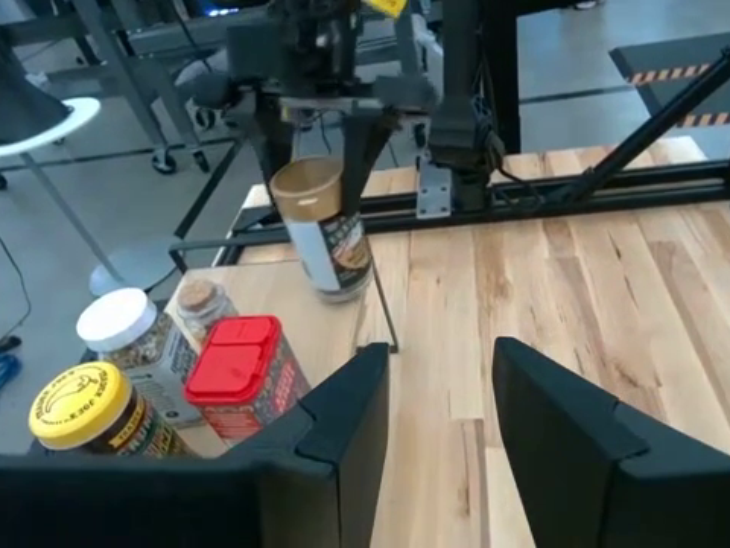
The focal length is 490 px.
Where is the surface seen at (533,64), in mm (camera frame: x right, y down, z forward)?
(978, -1213, 2794)

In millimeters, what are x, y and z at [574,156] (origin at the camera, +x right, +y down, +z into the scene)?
(346, -194, 790)

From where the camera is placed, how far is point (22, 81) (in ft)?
5.336

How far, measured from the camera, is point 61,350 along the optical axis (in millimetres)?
1831

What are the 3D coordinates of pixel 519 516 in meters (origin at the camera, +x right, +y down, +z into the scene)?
(0.132, 0.208, 0.409)

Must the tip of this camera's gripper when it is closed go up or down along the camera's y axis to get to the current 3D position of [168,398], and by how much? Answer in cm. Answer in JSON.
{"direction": "down", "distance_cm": 6.5}

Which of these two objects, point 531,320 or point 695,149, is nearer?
point 531,320

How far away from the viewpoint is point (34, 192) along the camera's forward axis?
290.2cm

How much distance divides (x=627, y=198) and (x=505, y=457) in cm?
42.2

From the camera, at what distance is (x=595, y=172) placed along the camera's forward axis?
65.4cm

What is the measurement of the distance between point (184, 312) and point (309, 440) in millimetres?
358

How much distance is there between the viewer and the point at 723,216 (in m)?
0.618

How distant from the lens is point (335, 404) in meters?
0.075

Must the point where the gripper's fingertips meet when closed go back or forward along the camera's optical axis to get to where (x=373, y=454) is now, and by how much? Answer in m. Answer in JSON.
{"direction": "back", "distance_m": 0.025}

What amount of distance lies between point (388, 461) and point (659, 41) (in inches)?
124.89

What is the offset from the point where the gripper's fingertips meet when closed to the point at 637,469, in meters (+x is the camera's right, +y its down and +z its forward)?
(0.013, 0.002, -0.054)

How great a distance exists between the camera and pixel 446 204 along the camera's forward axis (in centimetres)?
72.6

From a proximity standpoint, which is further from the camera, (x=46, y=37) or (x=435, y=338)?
(x=46, y=37)

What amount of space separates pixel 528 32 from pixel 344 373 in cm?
369.2

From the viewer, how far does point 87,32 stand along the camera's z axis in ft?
8.452

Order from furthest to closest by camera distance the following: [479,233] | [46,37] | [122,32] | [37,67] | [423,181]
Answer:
[37,67], [46,37], [122,32], [423,181], [479,233]

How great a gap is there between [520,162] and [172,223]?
188.4 cm

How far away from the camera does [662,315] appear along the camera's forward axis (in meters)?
0.526

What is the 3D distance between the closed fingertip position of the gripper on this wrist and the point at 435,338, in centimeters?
47.5

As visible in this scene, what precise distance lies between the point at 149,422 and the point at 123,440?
0.064 ft

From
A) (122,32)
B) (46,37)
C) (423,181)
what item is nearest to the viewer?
(423,181)

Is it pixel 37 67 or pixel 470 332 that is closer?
pixel 470 332
